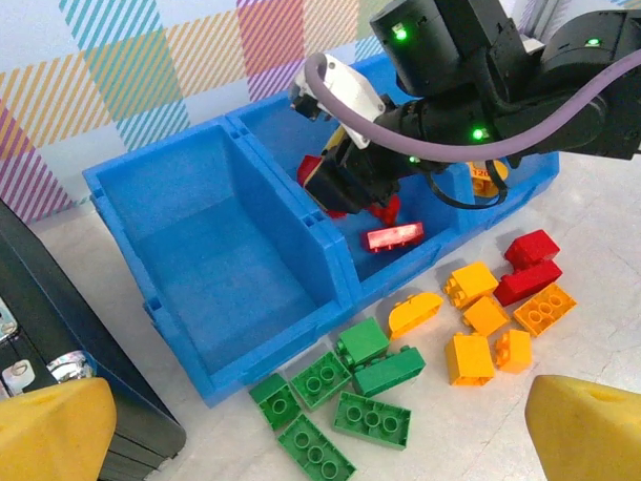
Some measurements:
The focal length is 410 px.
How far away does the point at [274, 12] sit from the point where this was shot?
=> ~500 mm
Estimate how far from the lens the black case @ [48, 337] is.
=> ~191 mm
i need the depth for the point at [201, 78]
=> ~506 mm
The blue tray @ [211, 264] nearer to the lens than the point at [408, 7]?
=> no
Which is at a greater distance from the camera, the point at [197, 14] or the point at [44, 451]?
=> the point at [197, 14]
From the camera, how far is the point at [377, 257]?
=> ~470 mm
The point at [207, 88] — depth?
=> ~521 mm
